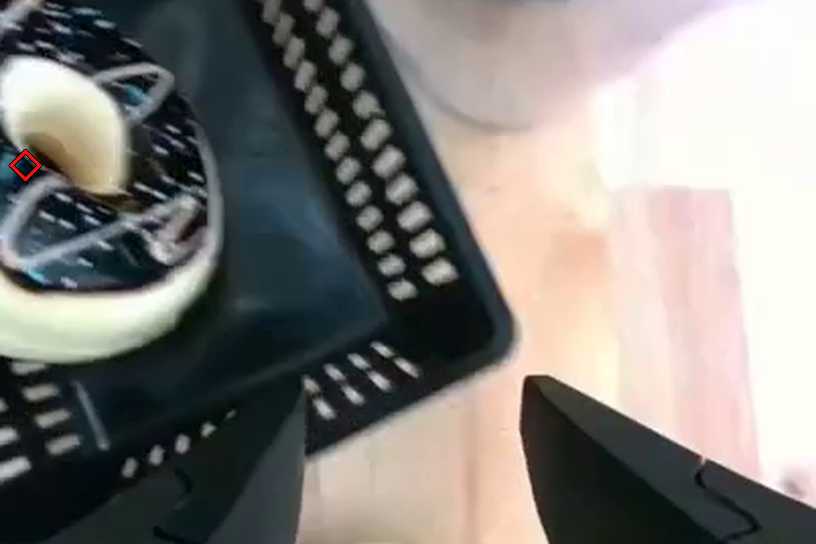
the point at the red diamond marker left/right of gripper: left
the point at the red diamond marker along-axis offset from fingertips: 3.1 centimetres
